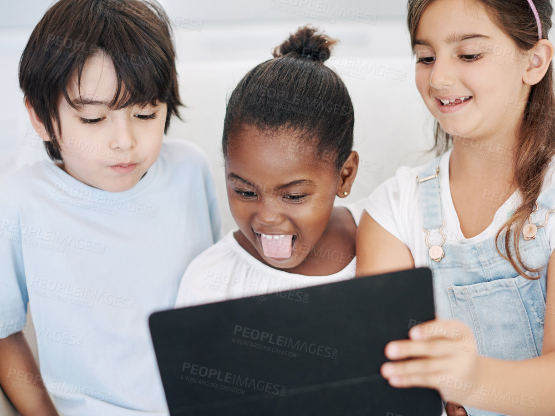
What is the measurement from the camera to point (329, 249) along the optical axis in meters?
1.01

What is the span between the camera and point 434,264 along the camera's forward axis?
0.94 meters

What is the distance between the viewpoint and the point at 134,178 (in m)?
0.97

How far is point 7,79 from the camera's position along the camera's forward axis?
2892mm

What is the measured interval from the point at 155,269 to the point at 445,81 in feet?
1.96

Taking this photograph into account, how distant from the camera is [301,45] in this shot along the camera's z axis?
1.02 m

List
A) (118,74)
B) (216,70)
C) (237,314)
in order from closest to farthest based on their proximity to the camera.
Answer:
(237,314) → (118,74) → (216,70)

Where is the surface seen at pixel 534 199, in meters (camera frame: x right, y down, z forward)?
(0.41, -0.01, 0.88)

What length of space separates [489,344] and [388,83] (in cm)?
65

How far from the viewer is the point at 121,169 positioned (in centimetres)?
94

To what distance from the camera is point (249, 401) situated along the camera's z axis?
0.66 m

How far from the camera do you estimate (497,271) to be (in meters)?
0.90

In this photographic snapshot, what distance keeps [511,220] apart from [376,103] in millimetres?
518

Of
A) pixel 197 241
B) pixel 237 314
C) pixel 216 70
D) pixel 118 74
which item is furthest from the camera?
pixel 216 70

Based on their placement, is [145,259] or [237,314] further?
[145,259]

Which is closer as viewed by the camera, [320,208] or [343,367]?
[343,367]

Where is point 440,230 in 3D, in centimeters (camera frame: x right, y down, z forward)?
(28, 4, 95)

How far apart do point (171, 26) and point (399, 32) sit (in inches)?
74.5

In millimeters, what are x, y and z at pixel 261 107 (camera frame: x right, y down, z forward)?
(-27, -169, 919)

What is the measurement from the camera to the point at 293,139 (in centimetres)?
90

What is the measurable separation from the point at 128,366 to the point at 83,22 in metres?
0.59

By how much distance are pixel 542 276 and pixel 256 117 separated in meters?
0.53
